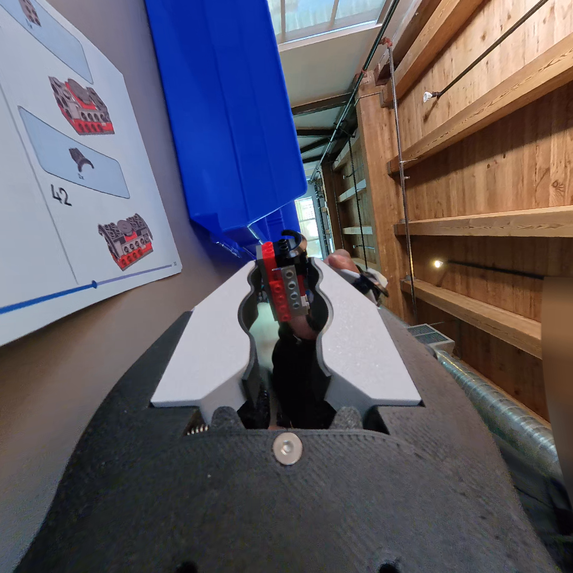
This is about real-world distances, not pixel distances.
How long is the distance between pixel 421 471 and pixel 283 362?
0.283m

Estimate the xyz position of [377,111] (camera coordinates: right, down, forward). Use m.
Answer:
(1.736, -3.354, 4.607)

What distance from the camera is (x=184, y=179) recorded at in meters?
0.205

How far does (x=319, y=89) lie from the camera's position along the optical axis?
4.687 metres

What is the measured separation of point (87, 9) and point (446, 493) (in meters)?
0.249

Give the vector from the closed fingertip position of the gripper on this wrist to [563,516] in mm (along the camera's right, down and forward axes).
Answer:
(348, 306, 151)

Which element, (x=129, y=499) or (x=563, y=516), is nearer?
(x=129, y=499)

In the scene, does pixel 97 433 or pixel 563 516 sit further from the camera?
pixel 563 516

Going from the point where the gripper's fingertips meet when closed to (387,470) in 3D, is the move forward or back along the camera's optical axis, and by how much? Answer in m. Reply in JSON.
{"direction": "back", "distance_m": 0.105}

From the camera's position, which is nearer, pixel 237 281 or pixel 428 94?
pixel 237 281

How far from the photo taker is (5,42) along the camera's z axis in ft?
0.257

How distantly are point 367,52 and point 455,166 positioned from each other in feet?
7.955

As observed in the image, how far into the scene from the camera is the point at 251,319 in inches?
4.25

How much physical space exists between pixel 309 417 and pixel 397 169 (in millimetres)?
5279

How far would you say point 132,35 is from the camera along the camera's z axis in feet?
0.579

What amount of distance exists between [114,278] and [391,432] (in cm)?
11.9

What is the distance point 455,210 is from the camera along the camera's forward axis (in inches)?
140.74

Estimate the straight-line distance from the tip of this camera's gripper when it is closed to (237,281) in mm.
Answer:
50

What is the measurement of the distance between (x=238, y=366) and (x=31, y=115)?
0.110 metres

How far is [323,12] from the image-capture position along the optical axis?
10.377ft

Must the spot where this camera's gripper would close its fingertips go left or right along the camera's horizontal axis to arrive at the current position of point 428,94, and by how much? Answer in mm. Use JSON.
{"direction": "right", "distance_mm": 1956}

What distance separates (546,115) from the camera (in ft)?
7.212

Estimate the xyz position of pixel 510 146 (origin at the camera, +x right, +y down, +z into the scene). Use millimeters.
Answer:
(2412, -1506, 2589)

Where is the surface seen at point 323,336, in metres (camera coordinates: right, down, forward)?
(0.012, 0.017, 0.082)

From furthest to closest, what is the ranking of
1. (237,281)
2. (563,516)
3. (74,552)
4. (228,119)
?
(563,516) > (228,119) > (237,281) > (74,552)

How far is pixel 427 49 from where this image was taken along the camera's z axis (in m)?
3.187

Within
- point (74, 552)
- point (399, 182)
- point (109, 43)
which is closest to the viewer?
point (74, 552)
